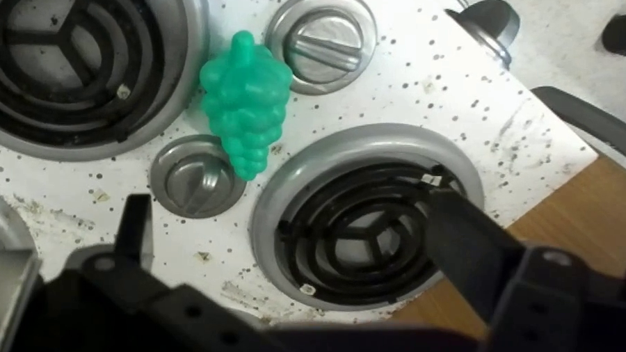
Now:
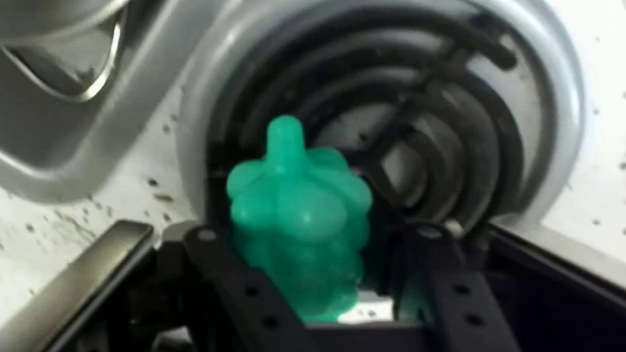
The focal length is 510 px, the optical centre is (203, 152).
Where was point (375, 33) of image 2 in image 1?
out of view
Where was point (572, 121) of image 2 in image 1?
[195, 9]
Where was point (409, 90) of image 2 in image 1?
out of view
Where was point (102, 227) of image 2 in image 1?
out of view
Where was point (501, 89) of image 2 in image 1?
out of view
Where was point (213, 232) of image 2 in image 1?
on the gripper
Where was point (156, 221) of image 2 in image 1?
out of view
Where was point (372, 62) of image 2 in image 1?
out of view
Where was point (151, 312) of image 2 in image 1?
on the gripper
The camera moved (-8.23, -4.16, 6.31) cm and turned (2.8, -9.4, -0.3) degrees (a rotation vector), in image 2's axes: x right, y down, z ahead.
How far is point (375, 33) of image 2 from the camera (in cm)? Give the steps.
Same point in image 1: out of view, so can't triangulate
Depth by eye ≈ 15.9 cm
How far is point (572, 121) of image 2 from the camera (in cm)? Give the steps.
Same point in image 1: (195, 9)
Lens distortion: small
Without the rotation = (195, 9) rotated by (-2.8, 9.4, 0.3) degrees = (280, 34)
Shift in x = 280 - 572 = -292 px
Pixels from centre = 280 - 203 = 77 px
Depth = (focal length · move right - pixels from centre · move ahead) / shift = (510 · (-8.23) - 77 · 6.31) / (-292) = (-4197.3 - 485.87) / (-292) = -4683.17 / (-292) = 16.0 cm
